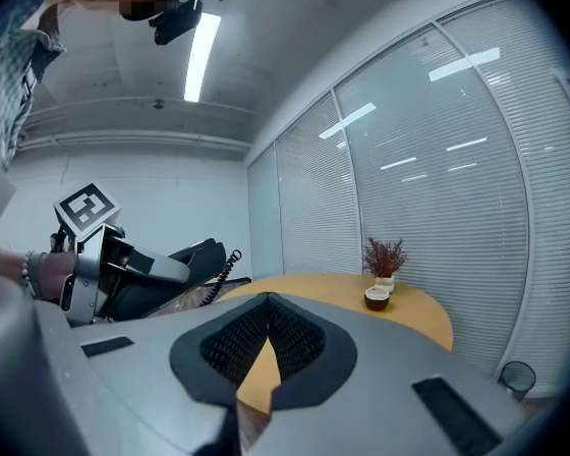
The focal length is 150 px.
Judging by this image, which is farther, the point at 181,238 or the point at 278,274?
the point at 181,238

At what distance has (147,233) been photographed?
203.3 cm

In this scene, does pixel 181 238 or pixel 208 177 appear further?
pixel 208 177

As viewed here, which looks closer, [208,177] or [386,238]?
[386,238]

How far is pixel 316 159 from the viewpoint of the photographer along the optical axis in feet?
4.58

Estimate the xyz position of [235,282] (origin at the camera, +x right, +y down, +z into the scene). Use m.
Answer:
(-0.910, 1.032, 2.717)

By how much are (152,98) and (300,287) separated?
2719mm

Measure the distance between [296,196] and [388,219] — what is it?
3.175 feet

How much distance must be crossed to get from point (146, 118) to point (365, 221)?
3657 mm

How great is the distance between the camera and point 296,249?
5.624 feet

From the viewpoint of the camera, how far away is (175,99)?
135.0 centimetres

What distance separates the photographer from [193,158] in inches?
95.63

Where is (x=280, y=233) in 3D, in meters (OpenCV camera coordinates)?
(-0.058, 0.072, 1.970)

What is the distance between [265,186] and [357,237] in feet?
5.12

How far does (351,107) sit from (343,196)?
0.75 m

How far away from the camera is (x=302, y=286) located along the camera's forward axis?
0.86 meters

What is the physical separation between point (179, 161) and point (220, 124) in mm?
1068

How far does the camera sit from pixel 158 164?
211.4 centimetres

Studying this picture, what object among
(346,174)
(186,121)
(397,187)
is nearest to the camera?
(397,187)

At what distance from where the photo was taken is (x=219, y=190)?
2.64m

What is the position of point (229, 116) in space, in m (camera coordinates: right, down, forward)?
(-0.980, -2.042, 2.304)

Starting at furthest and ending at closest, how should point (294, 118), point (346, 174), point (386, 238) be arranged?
point (294, 118) → point (346, 174) → point (386, 238)

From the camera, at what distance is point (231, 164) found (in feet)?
9.08
